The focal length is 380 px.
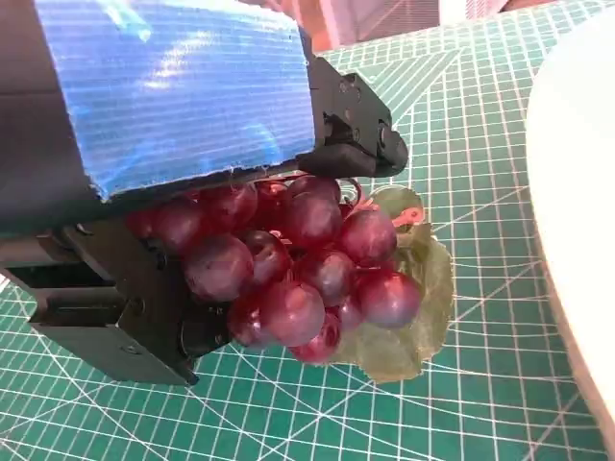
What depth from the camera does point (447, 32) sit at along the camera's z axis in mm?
310

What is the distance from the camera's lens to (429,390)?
12.9 cm

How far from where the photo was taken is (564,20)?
0.869ft

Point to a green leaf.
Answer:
[429,298]

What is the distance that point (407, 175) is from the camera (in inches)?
8.08

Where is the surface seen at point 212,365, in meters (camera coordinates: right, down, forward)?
(-0.040, 0.057, 0.161)

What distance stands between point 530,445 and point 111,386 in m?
0.166

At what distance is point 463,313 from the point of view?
0.144 metres

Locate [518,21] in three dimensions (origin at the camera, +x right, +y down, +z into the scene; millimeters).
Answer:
(162, -162, 285)

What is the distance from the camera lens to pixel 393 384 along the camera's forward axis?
0.134m

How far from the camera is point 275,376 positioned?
0.490ft

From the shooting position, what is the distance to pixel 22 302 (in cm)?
23.3
